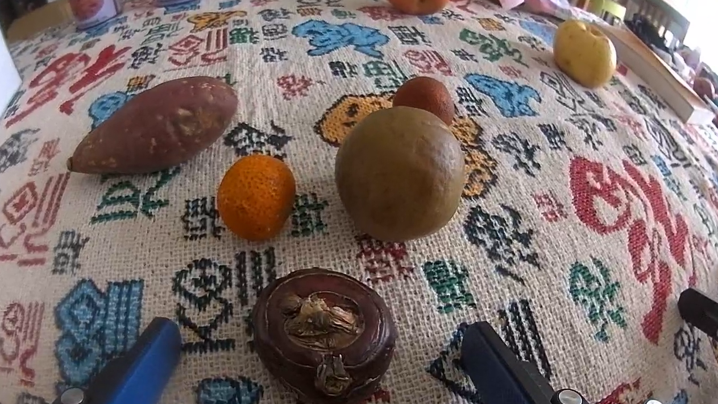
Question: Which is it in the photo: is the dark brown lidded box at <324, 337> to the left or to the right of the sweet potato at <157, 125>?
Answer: right

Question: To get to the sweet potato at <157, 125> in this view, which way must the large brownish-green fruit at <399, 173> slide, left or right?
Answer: left

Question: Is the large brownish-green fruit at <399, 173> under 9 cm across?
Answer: yes

